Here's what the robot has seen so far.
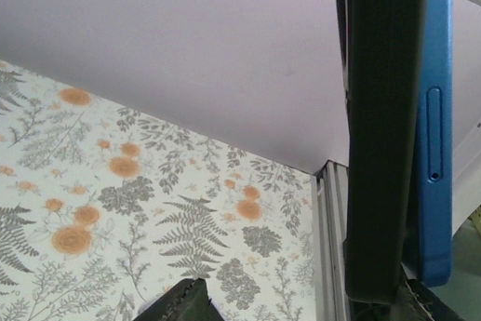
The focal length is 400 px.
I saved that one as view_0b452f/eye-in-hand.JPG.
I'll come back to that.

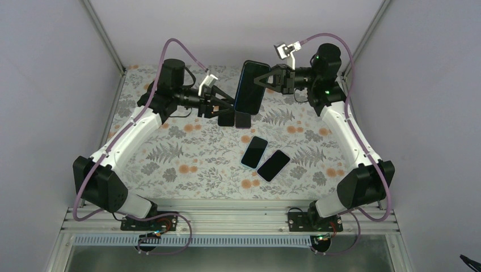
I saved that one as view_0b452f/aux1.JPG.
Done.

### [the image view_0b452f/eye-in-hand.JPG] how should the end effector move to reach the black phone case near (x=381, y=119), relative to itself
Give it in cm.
The TCP reaches the black phone case near (x=381, y=119) after a tool-frame translation of 1.5 cm right, 4.5 cm up and 0.0 cm forward.

